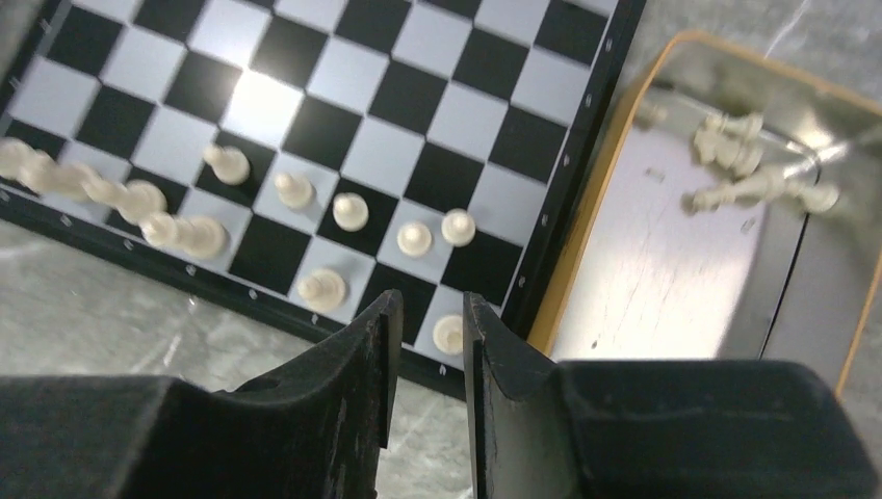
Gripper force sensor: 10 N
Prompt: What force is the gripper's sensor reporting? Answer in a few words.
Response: 10 N

Prompt: The gripper must shift which way to line up with the tan tray at (666,281), left or right?
Response: right

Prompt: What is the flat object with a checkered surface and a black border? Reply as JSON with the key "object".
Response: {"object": "chessboard"}

Prompt: Report the distance the tan tray at (666,281) lies ahead of the fingertips along the gripper's heading. Give it in cm. Number only.
Response: 5.4

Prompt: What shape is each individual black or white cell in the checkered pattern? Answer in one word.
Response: Square

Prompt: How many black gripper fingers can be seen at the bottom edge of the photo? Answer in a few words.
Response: Two fingers

